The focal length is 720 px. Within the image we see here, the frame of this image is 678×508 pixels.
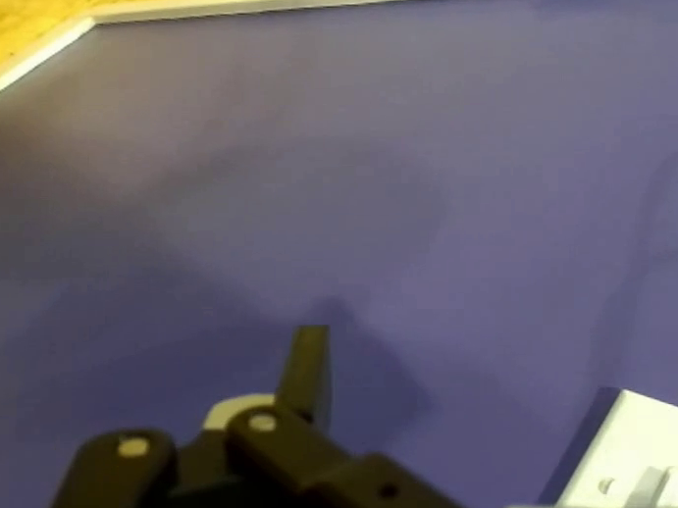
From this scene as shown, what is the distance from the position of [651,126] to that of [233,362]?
10.46 inches

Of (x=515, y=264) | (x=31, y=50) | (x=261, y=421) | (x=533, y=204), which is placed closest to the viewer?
(x=261, y=421)

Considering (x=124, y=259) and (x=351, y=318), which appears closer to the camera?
(x=351, y=318)

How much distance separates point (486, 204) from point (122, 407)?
22.7 cm

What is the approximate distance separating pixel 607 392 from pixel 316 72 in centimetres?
45.3

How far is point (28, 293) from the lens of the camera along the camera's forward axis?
0.538m

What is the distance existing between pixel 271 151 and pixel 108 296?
6.49 inches

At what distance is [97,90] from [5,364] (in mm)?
481

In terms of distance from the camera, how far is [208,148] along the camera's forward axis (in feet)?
2.018

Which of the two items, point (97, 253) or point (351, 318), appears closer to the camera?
point (351, 318)

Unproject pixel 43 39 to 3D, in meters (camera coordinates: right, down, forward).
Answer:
(-0.438, -0.320, 1.119)

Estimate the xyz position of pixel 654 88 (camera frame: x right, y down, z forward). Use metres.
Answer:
(0.189, -0.099, 0.422)

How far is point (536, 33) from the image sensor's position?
543 mm

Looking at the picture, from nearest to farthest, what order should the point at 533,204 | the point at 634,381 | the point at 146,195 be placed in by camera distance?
the point at 634,381
the point at 533,204
the point at 146,195

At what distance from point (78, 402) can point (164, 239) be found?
145 mm

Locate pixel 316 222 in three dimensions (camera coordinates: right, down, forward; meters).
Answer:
(-0.014, -0.020, 0.458)

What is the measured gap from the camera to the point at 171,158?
62.9 centimetres

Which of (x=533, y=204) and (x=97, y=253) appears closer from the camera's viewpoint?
(x=533, y=204)

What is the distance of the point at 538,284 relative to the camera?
33.5 centimetres

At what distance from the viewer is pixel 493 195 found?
1.327ft

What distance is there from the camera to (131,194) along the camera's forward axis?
0.602 m

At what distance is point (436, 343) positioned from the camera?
334 mm

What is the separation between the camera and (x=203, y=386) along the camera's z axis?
37.9 centimetres
